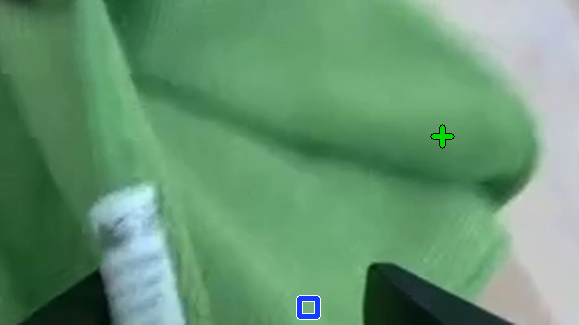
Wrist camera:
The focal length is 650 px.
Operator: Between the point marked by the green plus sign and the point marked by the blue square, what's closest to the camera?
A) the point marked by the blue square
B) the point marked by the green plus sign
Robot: A
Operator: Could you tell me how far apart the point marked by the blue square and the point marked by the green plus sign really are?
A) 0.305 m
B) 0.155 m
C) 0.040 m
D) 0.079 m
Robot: D
